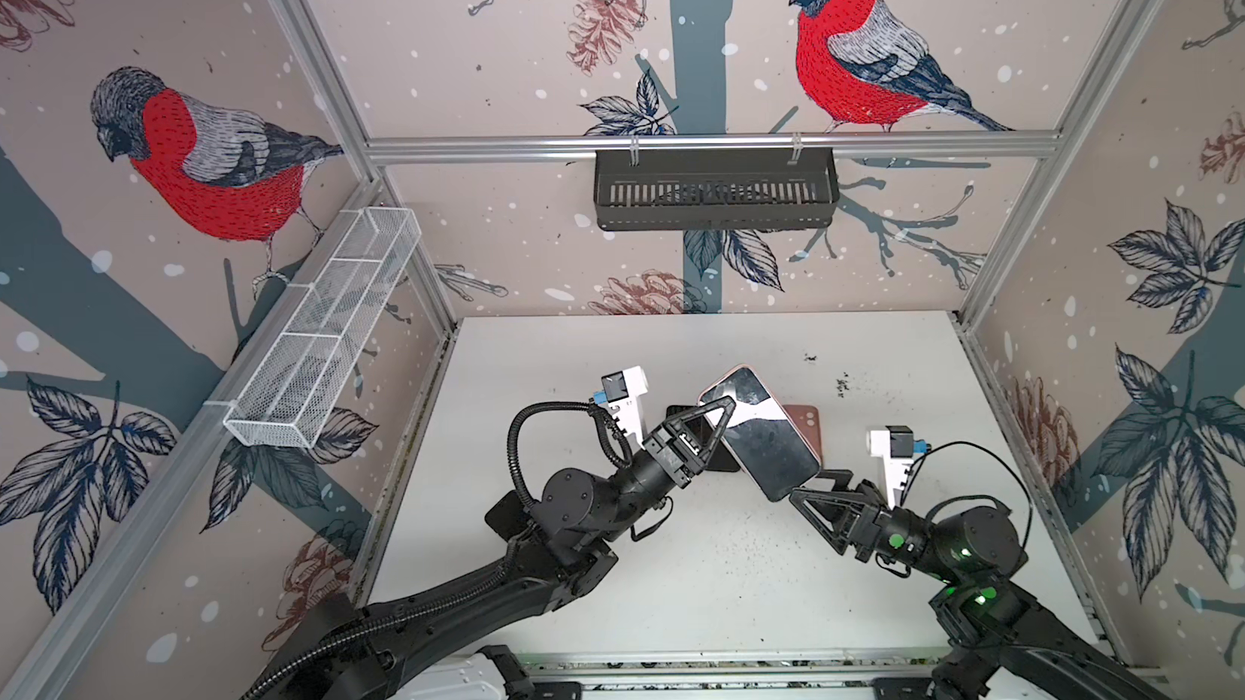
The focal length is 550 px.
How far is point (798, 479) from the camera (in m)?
0.603
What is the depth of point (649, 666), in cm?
81.2
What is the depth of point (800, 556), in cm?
89.3
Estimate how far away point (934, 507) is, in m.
0.593
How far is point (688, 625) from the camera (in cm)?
82.2
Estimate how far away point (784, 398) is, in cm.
111.5
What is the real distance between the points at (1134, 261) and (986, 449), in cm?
51.4
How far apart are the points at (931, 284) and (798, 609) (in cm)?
78.8
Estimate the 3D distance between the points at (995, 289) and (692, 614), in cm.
94.2
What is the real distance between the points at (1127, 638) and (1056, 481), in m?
0.259
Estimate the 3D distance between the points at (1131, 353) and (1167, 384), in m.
0.076
